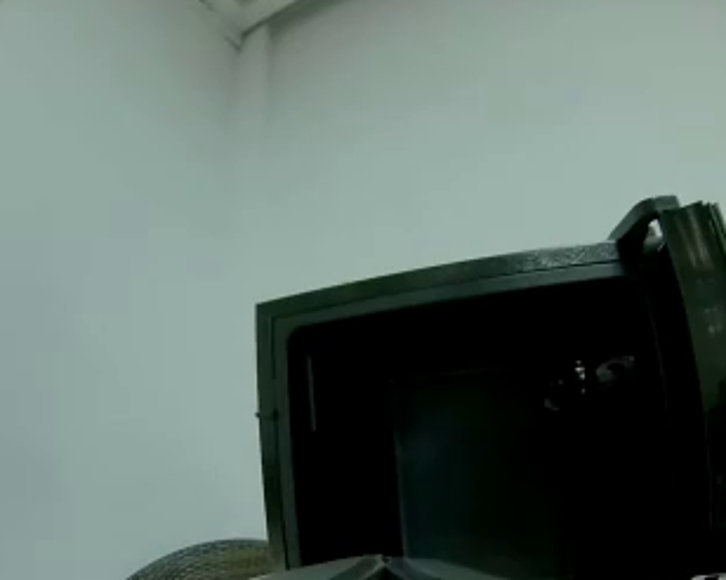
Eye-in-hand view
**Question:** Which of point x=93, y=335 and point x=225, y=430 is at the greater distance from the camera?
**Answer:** Point x=225, y=430.

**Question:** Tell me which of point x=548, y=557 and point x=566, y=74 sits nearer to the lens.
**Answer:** Point x=548, y=557.

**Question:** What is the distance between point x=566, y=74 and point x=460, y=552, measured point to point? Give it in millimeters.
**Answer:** 1272 mm.

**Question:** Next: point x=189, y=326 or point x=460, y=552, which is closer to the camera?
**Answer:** Point x=460, y=552.

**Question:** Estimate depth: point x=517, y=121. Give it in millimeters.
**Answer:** 957 mm.

